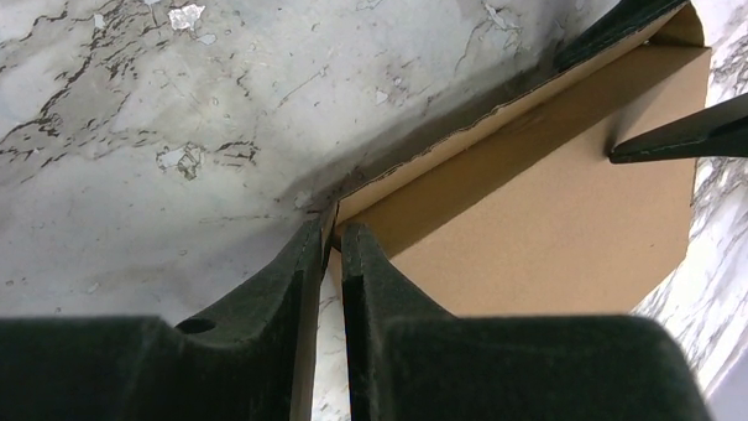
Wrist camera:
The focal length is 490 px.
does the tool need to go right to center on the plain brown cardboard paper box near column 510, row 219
Yes.
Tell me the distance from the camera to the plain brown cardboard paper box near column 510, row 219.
Approx. 0.177 meters.
